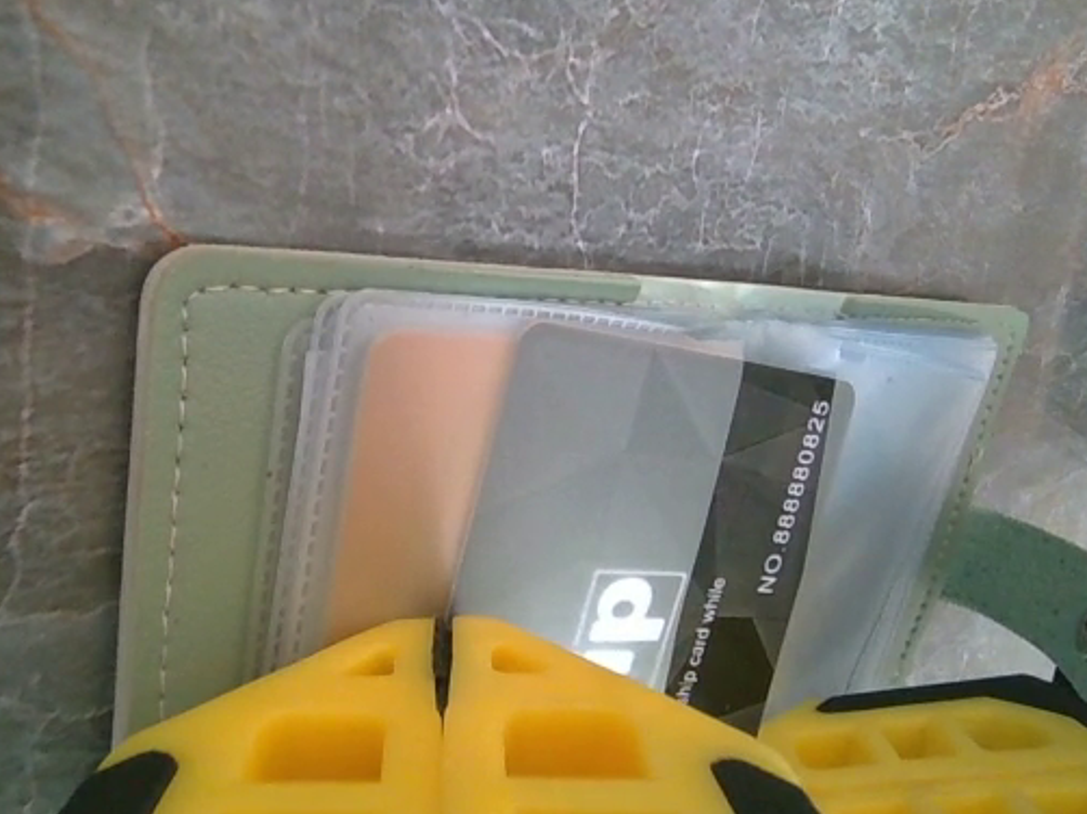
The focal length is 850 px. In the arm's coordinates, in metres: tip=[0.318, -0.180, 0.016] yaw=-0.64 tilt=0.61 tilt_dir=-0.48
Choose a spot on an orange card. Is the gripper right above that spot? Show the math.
Orange card: at (408, 477)
Going straight down, the gripper lands at: (397, 620)
Error right in the picture ≈ -0.001 m
Error up in the picture ≈ 0.021 m
Picture right, in the arm's axes = (cos(yaw), sin(yaw)) = (cos(-0.64), sin(-0.64)) = (0.802, -0.597)
Picture up, in the arm's axes = (-sin(yaw), cos(yaw)) = (0.597, 0.802)
Move = error right * picture right + error up * picture up = -0.001 * (0.802, -0.597) + 0.021 * (0.597, 0.802) = (0.012, 0.017) m
New position = tip + move = (0.318, -0.180) + (0.012, 0.017) = (0.330, -0.163) m
Length of the move = sqrt(0.012^2 + 0.017^2) = 0.021 m
Lined up (within 0.02 m)? 0.021 >= 0.02, so no
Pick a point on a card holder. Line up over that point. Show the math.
Card holder: at (213, 455)
Going straight down, the gripper lands at: (397, 620)
Error right in the picture ≈ -0.020 m
Error up in the picture ≈ 0.029 m
Picture right, in the arm's axes = (cos(yaw), sin(yaw)) = (cos(-0.64), sin(-0.64)) = (0.802, -0.597)
Picture up, in the arm's axes = (-sin(yaw), cos(yaw)) = (0.597, 0.802)
Move = error right * picture right + error up * picture up = -0.020 * (0.802, -0.597) + 0.029 * (0.597, 0.802) = (0.001, 0.035) m
New position = tip + move = (0.318, -0.180) + (0.001, 0.035) = (0.319, -0.145) m
Length of the move = sqrt(0.001^2 + 0.035^2) = 0.035 m
Lined up before the move (within 0.02 m)? 0.035 >= 0.02, so no
